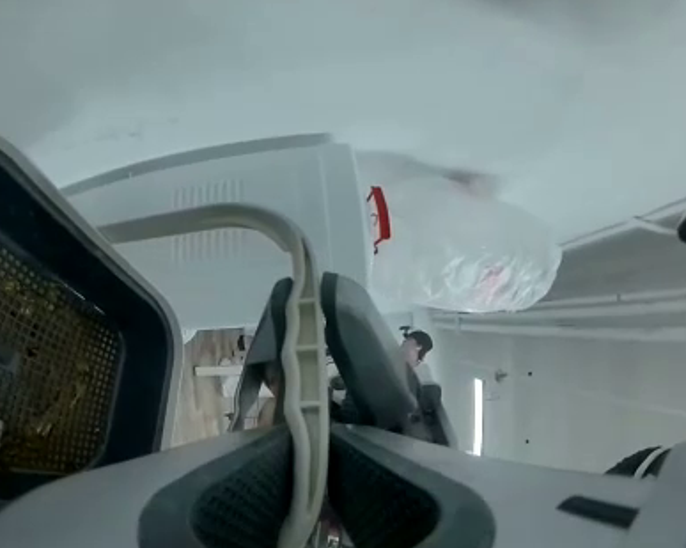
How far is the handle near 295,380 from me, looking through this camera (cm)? 9.8
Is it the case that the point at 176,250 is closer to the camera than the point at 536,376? Yes.
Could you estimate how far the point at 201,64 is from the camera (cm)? 23.2
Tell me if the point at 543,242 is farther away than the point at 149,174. Yes.
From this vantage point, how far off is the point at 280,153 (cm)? 38.8
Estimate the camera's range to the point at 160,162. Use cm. 37.6
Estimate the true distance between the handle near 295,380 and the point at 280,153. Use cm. 37.5
